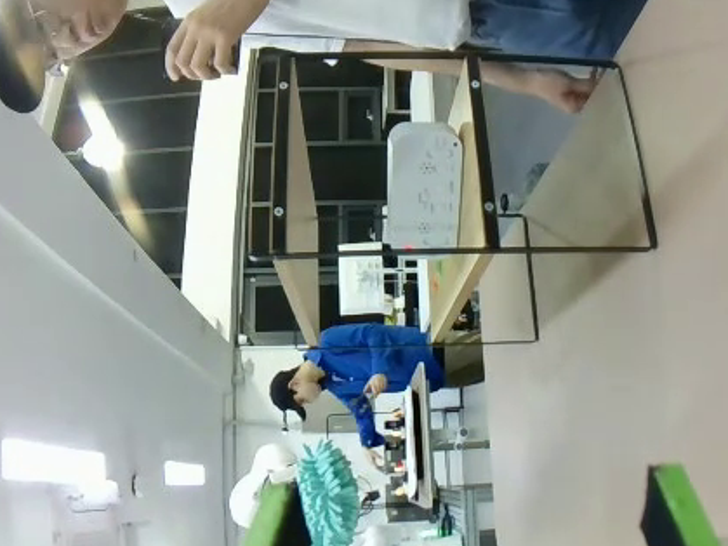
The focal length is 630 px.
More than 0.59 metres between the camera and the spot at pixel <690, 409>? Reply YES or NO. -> NO
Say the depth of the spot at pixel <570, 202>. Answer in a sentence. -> It's 0.75 metres away.
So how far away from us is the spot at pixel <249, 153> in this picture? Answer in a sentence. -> The depth is 5.68 metres.
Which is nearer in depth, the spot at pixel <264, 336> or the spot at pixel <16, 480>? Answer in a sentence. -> The spot at pixel <16, 480> is nearer.
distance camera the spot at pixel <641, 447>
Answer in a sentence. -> The camera is 0.54 metres from the spot at pixel <641, 447>.
